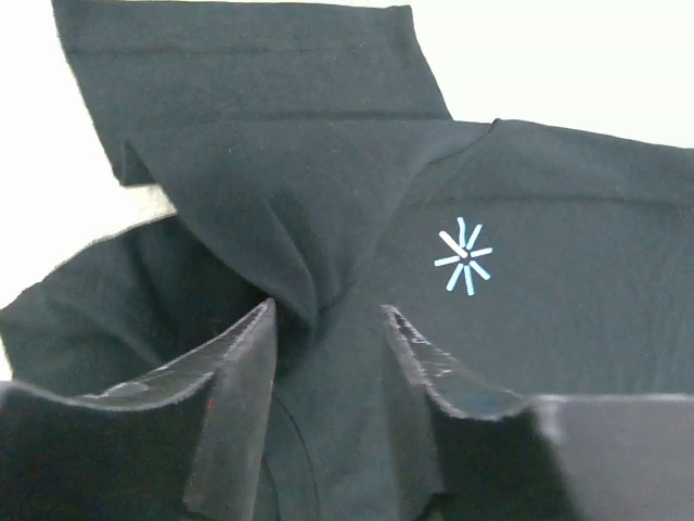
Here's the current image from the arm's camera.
Find the depth of the surface at (72, 284). No need to be exact.
=> 16 centimetres
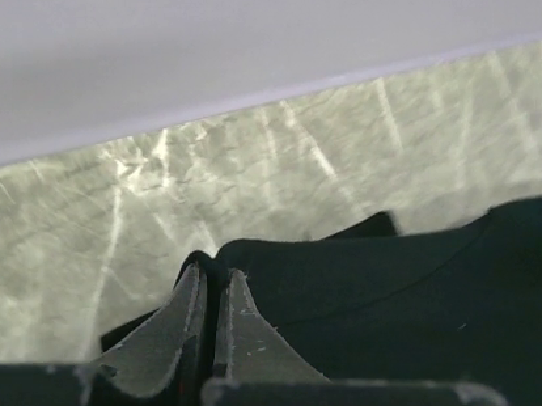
Find the depth of the surface at (9, 224). No need to be exact.
=> 23 centimetres
